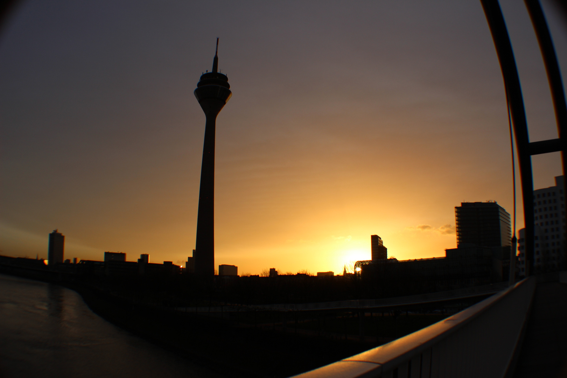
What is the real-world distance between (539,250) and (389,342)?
82368 mm

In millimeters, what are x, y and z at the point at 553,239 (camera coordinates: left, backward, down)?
(-46810, -63719, 8779)

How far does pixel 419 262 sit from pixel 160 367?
54018 mm

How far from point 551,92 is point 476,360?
10893 millimetres

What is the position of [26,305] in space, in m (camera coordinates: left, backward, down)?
(45.83, -65.44, 20.81)

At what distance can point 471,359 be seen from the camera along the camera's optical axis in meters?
3.01

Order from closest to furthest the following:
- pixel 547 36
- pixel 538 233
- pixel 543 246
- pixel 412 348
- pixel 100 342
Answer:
pixel 412 348
pixel 547 36
pixel 538 233
pixel 100 342
pixel 543 246

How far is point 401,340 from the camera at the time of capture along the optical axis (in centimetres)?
177

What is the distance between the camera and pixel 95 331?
48875 millimetres

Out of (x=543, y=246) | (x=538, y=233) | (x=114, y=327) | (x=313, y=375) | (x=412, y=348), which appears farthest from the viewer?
(x=543, y=246)

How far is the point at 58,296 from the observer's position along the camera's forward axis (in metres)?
79.5

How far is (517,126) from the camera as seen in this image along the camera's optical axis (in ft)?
37.6

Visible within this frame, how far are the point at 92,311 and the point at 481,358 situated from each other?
245 ft

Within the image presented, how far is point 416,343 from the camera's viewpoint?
5.43 ft

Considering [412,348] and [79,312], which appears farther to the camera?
[79,312]

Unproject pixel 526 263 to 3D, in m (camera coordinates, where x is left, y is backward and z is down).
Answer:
(-10.72, -16.19, 3.30)

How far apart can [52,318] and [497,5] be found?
2471 inches

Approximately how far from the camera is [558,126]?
1115cm

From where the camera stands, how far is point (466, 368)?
9.29ft

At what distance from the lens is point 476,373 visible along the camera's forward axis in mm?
3170

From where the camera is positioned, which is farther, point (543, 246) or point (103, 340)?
point (543, 246)

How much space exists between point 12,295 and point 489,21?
314 feet

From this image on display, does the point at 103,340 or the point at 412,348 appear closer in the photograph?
the point at 412,348
